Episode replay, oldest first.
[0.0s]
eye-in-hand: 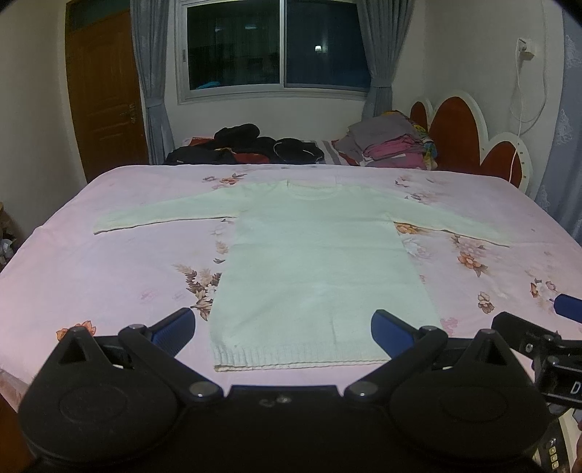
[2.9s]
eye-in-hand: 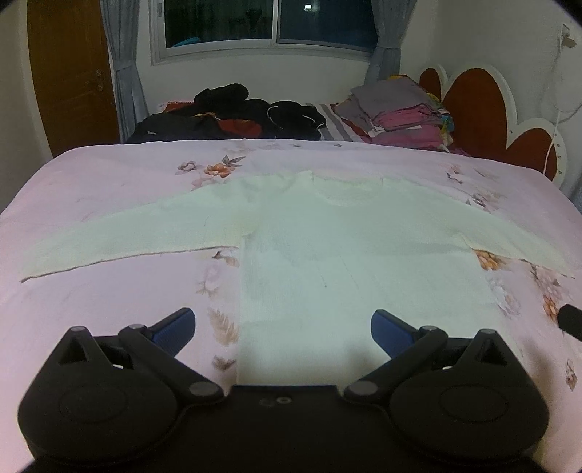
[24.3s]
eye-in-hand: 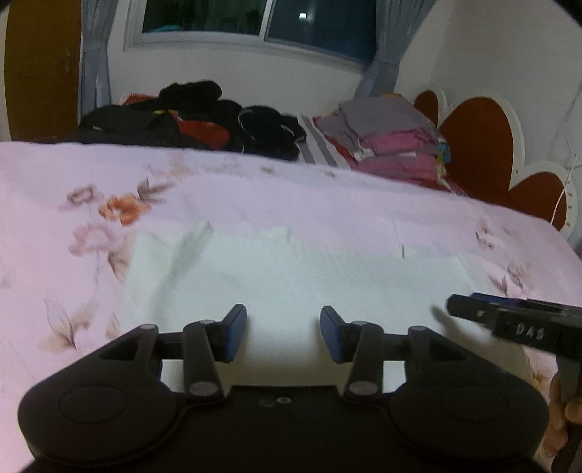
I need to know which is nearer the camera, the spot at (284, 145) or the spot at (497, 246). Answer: Of the spot at (284, 145) and the spot at (497, 246), the shallower in depth is the spot at (497, 246).
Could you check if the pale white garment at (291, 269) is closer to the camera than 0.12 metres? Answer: No
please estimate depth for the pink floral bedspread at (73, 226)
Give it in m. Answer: From the viewpoint of this photo, the pink floral bedspread at (73, 226) is 0.214 metres away.
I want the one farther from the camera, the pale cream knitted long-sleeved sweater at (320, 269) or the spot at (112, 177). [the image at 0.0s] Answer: Of the pale cream knitted long-sleeved sweater at (320, 269) and the spot at (112, 177), the camera is farther from the spot at (112, 177).
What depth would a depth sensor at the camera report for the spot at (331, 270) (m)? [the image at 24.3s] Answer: The depth of the spot at (331, 270) is 0.253 metres.
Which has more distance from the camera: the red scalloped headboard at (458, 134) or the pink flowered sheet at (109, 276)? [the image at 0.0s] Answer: Out of the pink flowered sheet at (109, 276) and the red scalloped headboard at (458, 134), the one further from the camera is the red scalloped headboard.
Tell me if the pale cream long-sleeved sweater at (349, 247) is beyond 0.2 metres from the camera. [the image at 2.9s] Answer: Yes
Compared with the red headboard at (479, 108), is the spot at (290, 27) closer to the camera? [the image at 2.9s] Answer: No
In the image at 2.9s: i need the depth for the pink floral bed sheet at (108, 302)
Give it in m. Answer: The image puts the pink floral bed sheet at (108, 302) at a depth of 0.279 metres.
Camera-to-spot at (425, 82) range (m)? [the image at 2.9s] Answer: From the lens, the spot at (425, 82) is about 1.569 metres away.
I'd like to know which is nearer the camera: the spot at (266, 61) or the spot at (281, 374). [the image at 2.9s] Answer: Of the spot at (266, 61) and the spot at (281, 374), the shallower in depth is the spot at (281, 374).
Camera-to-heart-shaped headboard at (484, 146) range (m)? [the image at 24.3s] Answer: From where the picture was taken, the heart-shaped headboard at (484, 146) is about 1.052 metres away.
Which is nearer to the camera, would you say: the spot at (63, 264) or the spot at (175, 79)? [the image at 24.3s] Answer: Out of the spot at (63, 264) and the spot at (175, 79), closest to the camera is the spot at (63, 264).
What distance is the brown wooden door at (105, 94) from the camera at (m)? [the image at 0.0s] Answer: The distance from the camera to the brown wooden door at (105, 94) is 1.786 metres.
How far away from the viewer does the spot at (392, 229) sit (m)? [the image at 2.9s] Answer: The spot at (392, 229) sits 0.399 metres from the camera.
